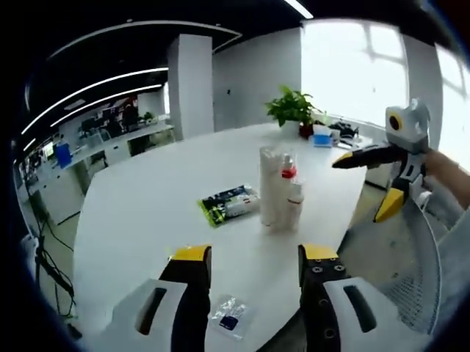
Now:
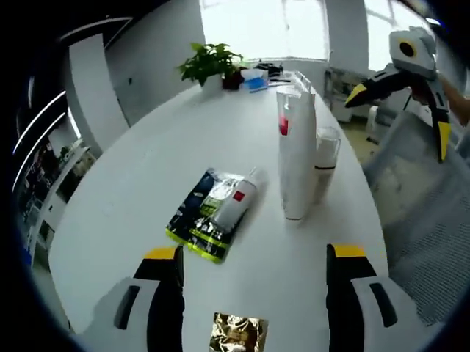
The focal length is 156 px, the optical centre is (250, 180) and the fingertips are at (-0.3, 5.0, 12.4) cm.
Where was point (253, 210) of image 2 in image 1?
[251, 213]
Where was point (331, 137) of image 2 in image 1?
[301, 183]
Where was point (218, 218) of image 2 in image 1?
[229, 206]
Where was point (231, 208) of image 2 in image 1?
[240, 205]
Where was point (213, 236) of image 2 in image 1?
[221, 213]
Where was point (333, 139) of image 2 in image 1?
[300, 184]
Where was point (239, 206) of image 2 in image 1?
[245, 207]
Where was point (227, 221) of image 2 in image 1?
[232, 209]
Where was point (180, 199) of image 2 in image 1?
[218, 190]
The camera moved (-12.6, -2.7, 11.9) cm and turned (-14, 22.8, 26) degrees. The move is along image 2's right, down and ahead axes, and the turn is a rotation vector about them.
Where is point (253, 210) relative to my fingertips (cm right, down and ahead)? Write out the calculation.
Same point in image 1: (251, 213)
Lens distortion: small
Without the rotation = (251, 213) rotated by (14, -22.8, -26) degrees = (195, 187)
Parallax in x = 195 - 253 = -58 px
Pixels from centre = 195 - 250 = -55 px
Depth = (focal length · move right - pixels from centre · move ahead) / parallax = (156 · (-12.6) - (-55) · 11.9) / (-58) = (-1965.6 - (-654.5)) / (-58) = -1311.1 / (-58) = 22.6 cm
Right of the camera = (x - centre x) · depth / focal length = (253 - 250) · 22.6 / 156 = 0.4 cm
Down from the camera = (y - centre y) · depth / focal length = (210 - 180) · 22.6 / 156 = 4.3 cm
From the fingertips = (right, down, depth) - fingertips = (0.4, 4.3, 22.6) - (-0.3, 5.0, 12.4) = (0.7, -0.7, 10.2) cm
Would the fingertips close on that exact spot? no
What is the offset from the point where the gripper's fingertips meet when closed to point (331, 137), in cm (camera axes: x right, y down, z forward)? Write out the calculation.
Same point in image 1: (301, 183)
Lens distortion: too large to triangulate
Depth by eye ≈ 14.6 cm
Right of the camera ≈ 8.7 cm
Down from the camera ≈ -4.6 cm
From the fingertips = (right, down, depth) - fingertips = (8.7, -4.6, 14.6) - (-0.3, 5.0, 12.4) = (9.0, -9.6, 2.2) cm
Would the fingertips close on that exact spot? no
